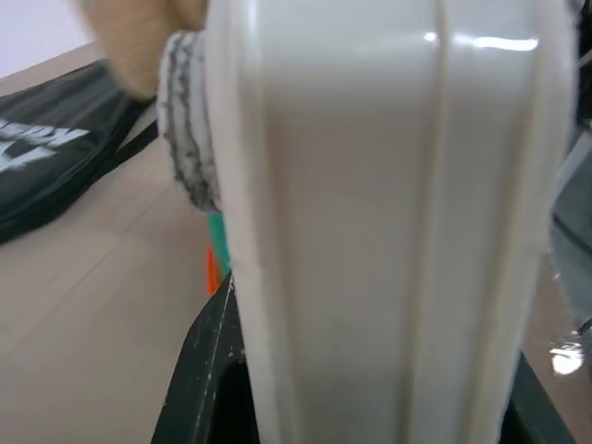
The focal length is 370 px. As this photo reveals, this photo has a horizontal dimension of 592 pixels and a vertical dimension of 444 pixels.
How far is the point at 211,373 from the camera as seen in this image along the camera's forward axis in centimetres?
6.1

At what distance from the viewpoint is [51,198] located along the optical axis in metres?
0.331

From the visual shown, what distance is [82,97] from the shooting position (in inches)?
18.16

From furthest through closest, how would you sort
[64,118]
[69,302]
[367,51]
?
[64,118] → [69,302] → [367,51]

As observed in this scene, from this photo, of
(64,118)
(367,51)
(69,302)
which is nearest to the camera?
(367,51)

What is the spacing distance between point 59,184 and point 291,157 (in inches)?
14.24

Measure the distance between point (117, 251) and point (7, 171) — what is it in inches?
6.07

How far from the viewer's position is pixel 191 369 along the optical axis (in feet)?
0.204

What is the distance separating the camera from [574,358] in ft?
0.832

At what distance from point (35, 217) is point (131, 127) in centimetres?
16.1

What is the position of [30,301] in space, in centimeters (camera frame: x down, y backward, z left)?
(6.0, -27.4, 20.3)

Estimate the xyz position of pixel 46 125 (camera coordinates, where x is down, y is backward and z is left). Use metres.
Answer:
(-0.113, -0.417, 0.290)

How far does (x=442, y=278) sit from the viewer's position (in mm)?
59

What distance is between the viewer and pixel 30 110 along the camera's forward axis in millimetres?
446

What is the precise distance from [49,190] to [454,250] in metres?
0.376

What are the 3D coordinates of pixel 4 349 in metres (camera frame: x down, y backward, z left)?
(0.087, -0.246, 0.200)

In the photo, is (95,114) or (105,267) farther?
(95,114)

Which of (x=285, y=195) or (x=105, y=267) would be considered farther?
(x=105, y=267)

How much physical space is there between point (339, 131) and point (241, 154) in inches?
0.58

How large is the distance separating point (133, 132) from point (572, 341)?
0.474 metres

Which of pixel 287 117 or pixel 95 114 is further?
pixel 95 114

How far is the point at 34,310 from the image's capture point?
269mm

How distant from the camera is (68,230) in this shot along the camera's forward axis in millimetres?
334
